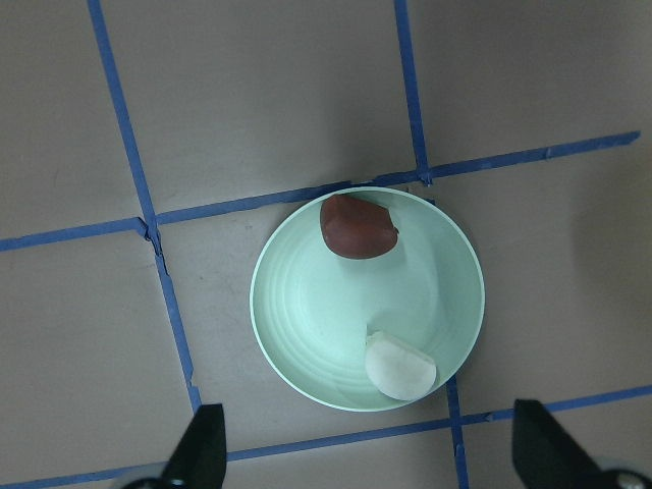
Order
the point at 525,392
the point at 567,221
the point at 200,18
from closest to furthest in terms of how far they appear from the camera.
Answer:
the point at 200,18
the point at 567,221
the point at 525,392

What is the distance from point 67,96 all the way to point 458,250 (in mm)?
348

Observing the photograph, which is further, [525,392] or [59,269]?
[525,392]

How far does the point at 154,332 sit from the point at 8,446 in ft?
0.631

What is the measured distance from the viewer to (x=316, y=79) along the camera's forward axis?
15.22 inches

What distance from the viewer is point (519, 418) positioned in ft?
0.469

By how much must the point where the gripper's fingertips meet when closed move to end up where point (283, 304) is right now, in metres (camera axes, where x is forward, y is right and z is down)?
(0.259, -0.052, -0.006)

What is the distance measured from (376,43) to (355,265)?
18.5 centimetres

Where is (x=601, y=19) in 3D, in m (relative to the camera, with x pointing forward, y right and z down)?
(0.378, 0.219, -0.182)

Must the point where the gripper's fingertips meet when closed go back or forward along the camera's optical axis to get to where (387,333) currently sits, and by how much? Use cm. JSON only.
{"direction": "forward", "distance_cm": 26.4}

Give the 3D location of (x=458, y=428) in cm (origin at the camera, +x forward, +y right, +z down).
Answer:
(45.8, 12.6, 17.7)

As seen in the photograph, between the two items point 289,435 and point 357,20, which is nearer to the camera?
point 357,20

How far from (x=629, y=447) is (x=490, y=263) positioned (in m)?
0.242

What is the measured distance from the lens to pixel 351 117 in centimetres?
39.3

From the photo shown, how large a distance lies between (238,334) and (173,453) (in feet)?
1.049

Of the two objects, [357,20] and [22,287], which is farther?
[22,287]

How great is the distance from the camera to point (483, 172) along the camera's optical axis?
1.326 ft

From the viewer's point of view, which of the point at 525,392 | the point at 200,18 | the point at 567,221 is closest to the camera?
the point at 200,18

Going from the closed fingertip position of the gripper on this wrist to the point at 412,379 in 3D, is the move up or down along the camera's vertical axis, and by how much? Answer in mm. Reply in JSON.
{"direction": "down", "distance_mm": 54}

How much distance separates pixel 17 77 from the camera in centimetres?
38.3

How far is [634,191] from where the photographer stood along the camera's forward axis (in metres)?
0.408

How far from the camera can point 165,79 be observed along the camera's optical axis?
0.385m

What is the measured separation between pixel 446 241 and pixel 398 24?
0.181 meters

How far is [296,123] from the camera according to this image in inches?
15.51

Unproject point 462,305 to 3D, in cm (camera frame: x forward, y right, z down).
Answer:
(41.4, 11.7, 5.1)

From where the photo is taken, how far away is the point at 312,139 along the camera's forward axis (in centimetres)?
39.7

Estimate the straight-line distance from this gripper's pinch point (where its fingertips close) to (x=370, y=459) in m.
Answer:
0.342
